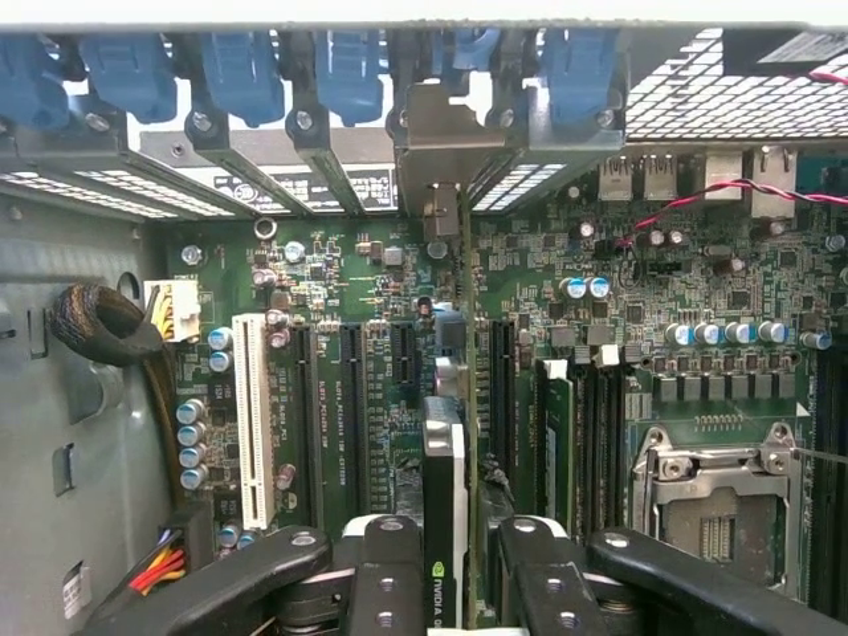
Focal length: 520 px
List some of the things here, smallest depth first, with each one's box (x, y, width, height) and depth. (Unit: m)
- black cable bundle: [50, 284, 134, 222]; 0.153 m
- green motherboard: [164, 196, 684, 403]; 0.218 m

